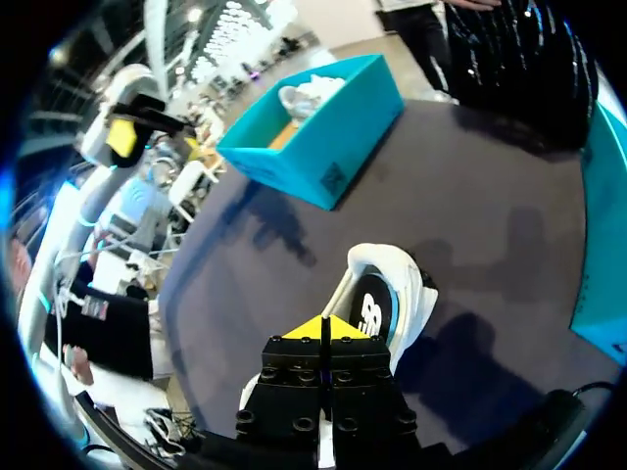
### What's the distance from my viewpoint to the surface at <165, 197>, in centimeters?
Approx. 232.7 centimeters.

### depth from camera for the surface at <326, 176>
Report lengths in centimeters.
Approx. 29.9 centimeters.

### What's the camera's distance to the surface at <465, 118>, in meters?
Approx. 0.275 meters.

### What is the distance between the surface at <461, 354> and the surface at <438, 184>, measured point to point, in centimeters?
Approx. 23.0 centimeters.

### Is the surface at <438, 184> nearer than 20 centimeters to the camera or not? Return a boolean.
False

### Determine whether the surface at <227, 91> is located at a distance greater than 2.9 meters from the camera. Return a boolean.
True

